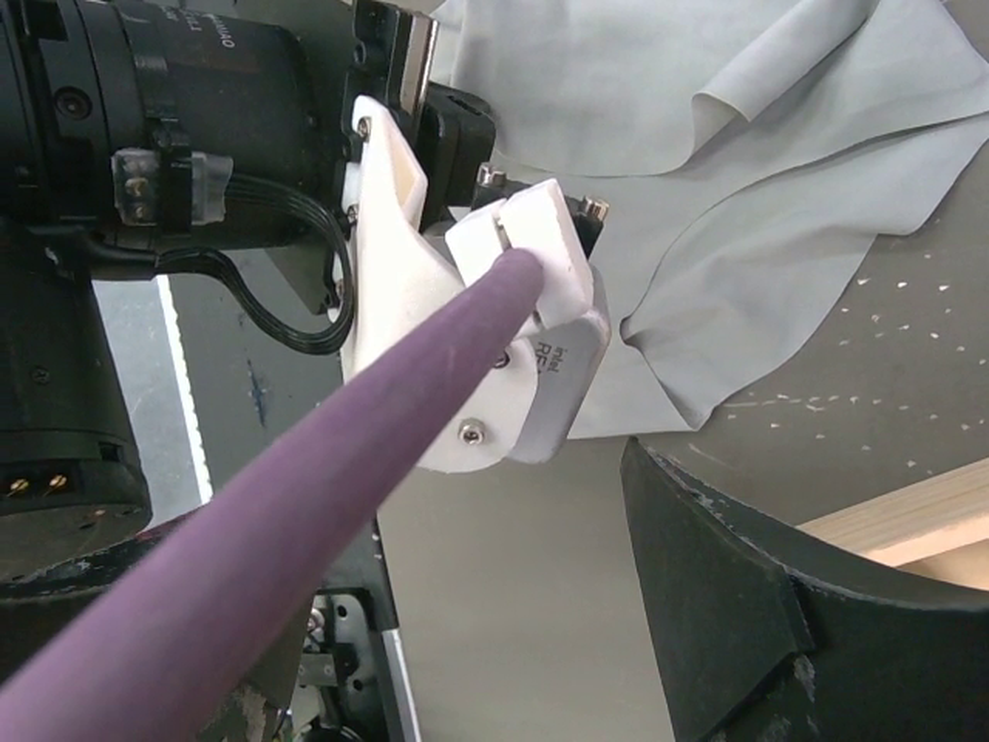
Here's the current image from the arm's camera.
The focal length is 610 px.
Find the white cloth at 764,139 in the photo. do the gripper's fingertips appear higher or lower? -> lower
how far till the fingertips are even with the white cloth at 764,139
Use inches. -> 5.0
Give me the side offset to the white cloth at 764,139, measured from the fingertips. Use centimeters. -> right: 10.3
